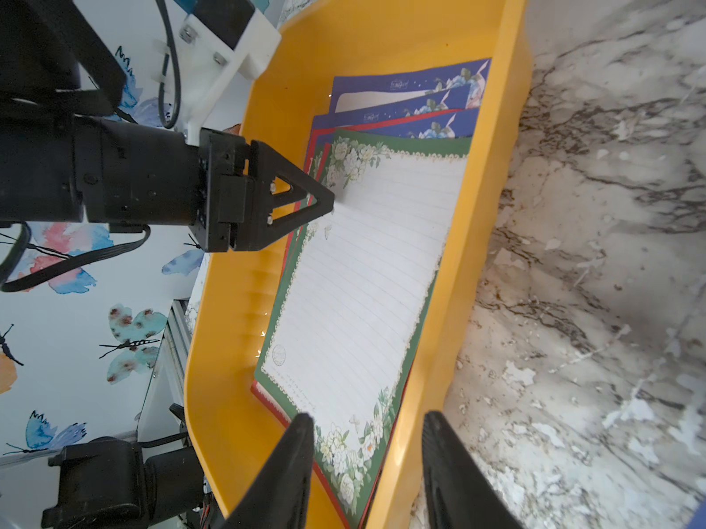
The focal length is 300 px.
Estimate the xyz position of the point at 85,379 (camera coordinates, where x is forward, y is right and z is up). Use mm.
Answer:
(535, -472, -190)

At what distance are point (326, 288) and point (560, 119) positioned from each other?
19.7cm

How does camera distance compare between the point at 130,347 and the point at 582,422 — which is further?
the point at 130,347

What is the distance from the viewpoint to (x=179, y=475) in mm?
335

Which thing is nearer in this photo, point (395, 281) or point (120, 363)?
point (395, 281)

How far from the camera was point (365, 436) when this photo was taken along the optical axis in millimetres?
212

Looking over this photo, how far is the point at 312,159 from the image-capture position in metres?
0.300

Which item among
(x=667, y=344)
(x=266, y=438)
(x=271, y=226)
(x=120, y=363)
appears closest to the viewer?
(x=667, y=344)

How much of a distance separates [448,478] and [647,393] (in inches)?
4.73

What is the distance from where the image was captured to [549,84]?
16.9 centimetres

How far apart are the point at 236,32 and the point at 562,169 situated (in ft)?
0.629

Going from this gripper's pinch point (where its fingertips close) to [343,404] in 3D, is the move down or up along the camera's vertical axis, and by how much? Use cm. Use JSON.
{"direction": "down", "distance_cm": 5.2}

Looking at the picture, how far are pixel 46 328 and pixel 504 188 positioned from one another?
0.658 m

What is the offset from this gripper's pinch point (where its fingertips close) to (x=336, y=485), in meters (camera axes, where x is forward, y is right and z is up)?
(0.129, -0.015, -0.105)

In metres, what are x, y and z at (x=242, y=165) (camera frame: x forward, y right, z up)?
(0.173, -0.063, 0.053)

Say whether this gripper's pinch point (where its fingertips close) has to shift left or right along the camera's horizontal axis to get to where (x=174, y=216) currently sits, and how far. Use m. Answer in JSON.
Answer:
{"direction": "left", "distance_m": 0.103}

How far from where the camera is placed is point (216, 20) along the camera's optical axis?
0.159 meters

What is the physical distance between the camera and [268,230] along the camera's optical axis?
19.4cm

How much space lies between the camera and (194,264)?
0.576 meters

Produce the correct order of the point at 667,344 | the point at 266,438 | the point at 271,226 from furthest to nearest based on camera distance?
1. the point at 266,438
2. the point at 271,226
3. the point at 667,344

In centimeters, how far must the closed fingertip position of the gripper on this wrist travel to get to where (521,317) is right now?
11.6

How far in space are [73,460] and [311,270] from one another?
0.290 metres

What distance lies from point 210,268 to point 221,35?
18.5 centimetres

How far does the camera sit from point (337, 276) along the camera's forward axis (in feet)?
0.845

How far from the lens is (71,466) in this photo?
0.955 feet

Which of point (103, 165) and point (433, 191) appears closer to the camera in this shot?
point (103, 165)

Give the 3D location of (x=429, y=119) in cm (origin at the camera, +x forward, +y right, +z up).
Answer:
(20.9, 5.5, 9.6)
